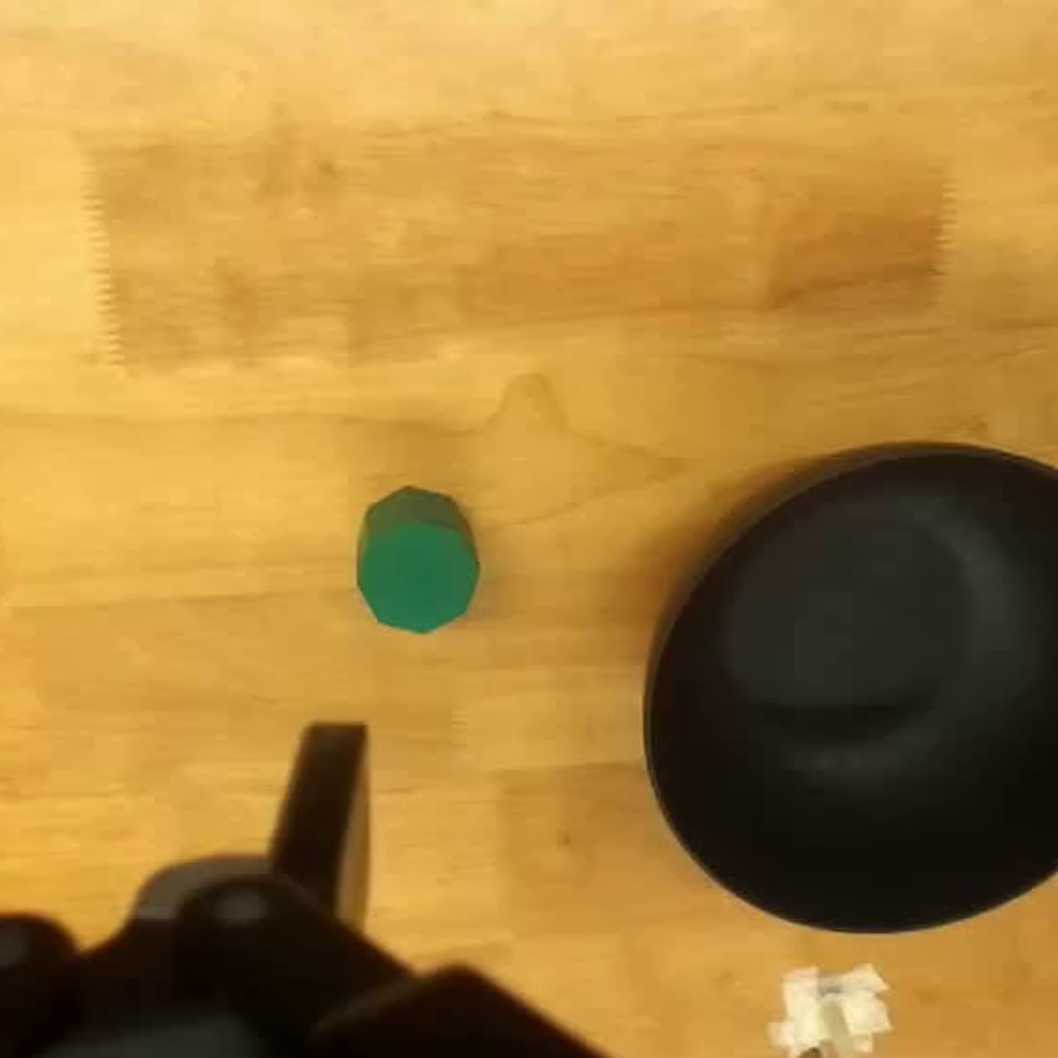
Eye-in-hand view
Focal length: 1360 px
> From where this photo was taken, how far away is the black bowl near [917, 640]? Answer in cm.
~49.1 centimetres.
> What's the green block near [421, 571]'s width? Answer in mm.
~38 millimetres.
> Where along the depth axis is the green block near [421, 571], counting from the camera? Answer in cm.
~43.0 centimetres.
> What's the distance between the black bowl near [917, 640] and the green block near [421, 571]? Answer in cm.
~18.8 centimetres.
